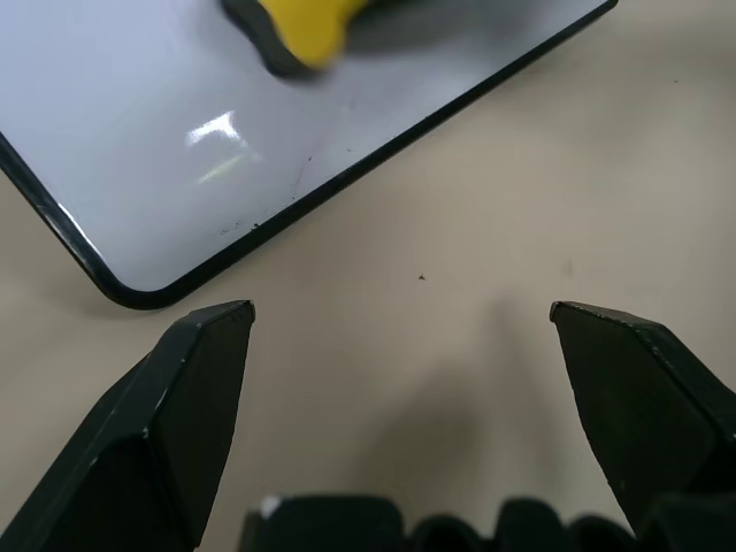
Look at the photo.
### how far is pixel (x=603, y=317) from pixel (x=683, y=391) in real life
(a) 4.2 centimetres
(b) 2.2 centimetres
(b)

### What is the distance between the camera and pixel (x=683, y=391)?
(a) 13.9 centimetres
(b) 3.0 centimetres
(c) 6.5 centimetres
(c)

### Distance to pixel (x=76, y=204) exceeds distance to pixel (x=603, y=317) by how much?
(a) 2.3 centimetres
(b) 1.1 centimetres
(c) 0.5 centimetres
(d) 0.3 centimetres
(a)

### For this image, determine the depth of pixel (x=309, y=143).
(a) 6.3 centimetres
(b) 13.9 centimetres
(b)

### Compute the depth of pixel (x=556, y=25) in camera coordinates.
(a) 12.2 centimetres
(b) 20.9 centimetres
(b)

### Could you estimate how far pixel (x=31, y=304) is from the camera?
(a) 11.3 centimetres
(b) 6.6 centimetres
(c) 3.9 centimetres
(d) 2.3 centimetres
(a)

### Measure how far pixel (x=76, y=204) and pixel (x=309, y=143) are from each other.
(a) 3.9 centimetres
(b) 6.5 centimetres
(b)

